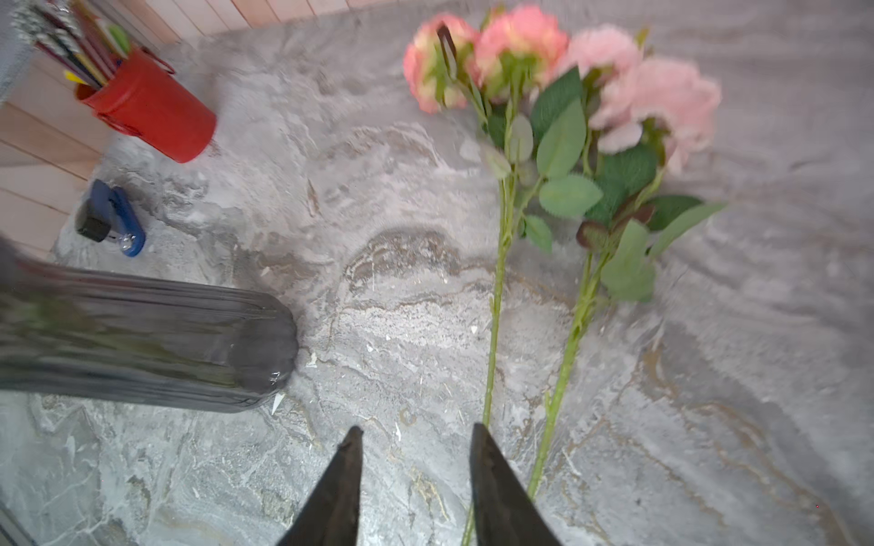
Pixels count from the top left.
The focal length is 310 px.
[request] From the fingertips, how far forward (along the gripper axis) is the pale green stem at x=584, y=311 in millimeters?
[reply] 108 millimeters.
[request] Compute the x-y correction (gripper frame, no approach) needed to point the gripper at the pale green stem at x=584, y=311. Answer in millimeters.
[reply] Right 108 millimeters and down 26 millimeters.
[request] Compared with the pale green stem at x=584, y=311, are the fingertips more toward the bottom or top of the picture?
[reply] Bottom.
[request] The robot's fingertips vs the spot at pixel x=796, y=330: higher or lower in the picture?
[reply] Lower.
